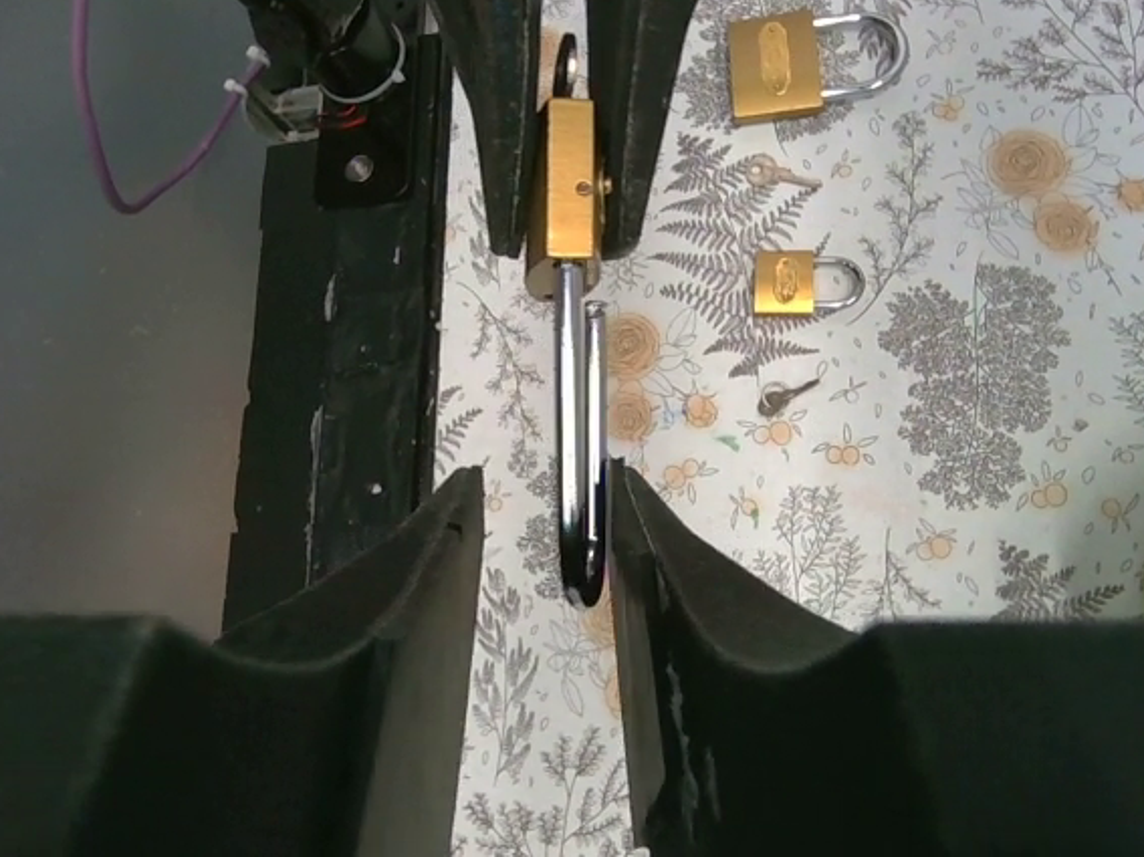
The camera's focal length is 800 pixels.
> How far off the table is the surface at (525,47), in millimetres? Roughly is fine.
335 mm
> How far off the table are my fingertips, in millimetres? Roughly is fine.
287 mm
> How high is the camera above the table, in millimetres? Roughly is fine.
431 mm
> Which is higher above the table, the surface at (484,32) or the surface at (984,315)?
the surface at (484,32)
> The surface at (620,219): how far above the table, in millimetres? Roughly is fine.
309 mm
